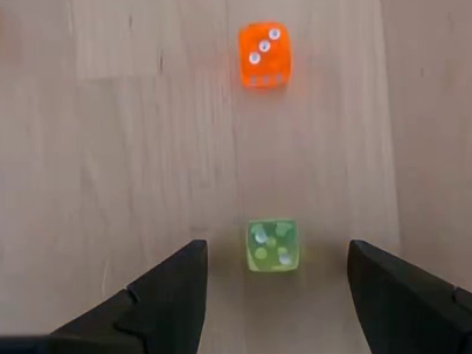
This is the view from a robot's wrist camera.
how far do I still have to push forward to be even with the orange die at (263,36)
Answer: 13 millimeters.
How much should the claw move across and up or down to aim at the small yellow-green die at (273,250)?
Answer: Left 3 millimeters, up 3 millimeters.
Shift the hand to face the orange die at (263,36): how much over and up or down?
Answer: Left 6 millimeters, up 59 millimeters.
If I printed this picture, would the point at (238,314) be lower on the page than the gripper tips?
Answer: Yes.
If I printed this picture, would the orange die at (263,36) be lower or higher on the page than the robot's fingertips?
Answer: Higher.
